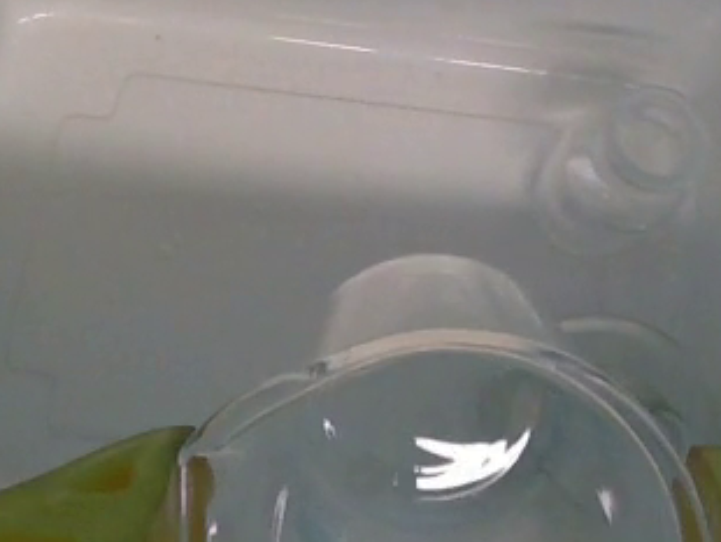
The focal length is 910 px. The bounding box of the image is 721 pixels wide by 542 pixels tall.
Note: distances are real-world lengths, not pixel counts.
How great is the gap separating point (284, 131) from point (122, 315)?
0.09 meters

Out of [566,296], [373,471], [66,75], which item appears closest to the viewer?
[373,471]

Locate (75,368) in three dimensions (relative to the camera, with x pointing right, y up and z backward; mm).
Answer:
(-101, -34, -338)

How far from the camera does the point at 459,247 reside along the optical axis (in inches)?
13.34

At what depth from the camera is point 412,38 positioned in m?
0.35

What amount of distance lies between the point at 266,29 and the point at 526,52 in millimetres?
104

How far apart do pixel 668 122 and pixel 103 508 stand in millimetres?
309

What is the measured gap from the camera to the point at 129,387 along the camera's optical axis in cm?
33.7

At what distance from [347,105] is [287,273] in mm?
69

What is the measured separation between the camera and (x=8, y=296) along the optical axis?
13.50 inches

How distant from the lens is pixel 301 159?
0.35 meters

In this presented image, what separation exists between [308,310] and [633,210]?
128mm

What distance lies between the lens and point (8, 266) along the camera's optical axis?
345 mm

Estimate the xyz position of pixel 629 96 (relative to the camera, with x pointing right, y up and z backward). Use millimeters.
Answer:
(107, 69, -347)

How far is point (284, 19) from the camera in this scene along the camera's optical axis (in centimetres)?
35.3

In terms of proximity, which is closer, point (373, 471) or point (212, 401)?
point (373, 471)

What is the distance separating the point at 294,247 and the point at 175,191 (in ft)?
0.16

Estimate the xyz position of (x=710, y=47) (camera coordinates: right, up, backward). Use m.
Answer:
(0.124, 0.079, -0.306)

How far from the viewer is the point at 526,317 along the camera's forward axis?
33.0 cm

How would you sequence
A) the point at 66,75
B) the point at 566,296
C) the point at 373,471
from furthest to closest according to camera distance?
the point at 66,75 → the point at 566,296 → the point at 373,471

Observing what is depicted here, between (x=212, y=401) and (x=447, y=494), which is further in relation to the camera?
(x=212, y=401)

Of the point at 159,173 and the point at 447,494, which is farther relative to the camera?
the point at 159,173

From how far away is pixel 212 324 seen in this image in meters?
0.34
